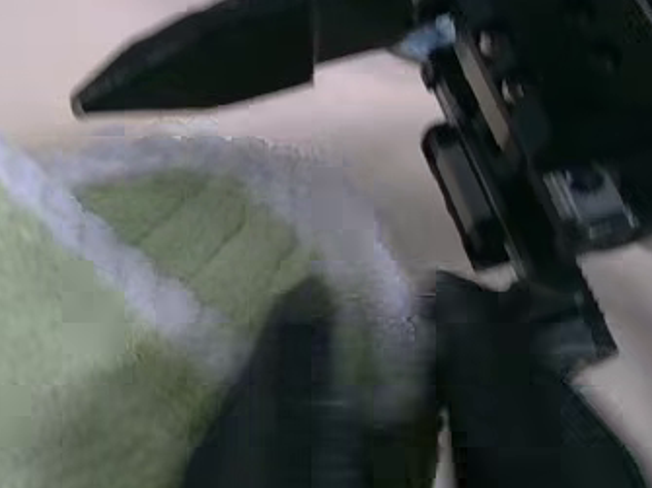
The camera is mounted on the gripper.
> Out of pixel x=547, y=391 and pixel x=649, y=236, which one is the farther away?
From the camera's viewpoint, the farther of pixel x=547, y=391 and pixel x=649, y=236 is pixel x=649, y=236.
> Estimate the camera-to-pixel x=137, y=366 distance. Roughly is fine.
The camera is separated from pixel x=137, y=366 by 0.10 m.
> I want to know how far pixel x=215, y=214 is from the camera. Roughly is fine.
Looking through the camera, pixel x=215, y=214 is about 0.13 m away.
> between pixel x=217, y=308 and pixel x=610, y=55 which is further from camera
Ranking pixel x=217, y=308 and pixel x=610, y=55 by depth, the farther comes out as pixel x=610, y=55.
